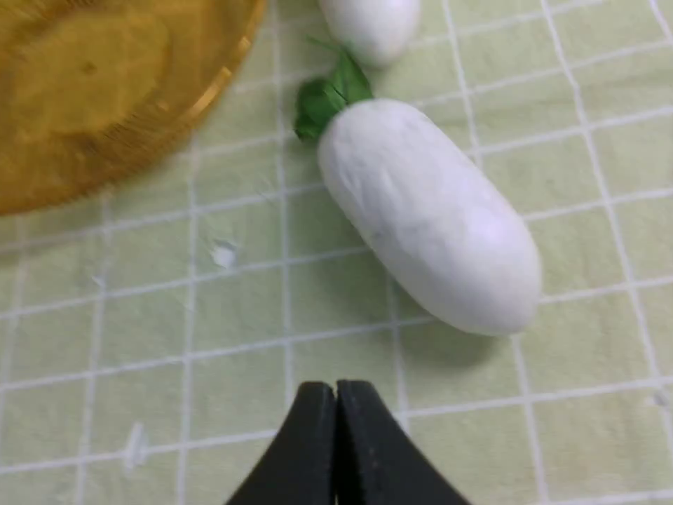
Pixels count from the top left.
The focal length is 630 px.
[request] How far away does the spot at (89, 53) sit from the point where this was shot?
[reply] Depth: 398 mm.
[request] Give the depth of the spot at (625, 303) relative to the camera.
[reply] 261 mm.
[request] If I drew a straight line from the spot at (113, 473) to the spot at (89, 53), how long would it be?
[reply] It's about 261 mm.
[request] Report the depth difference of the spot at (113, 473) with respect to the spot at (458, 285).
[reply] The spot at (113, 473) is 36 mm farther back.
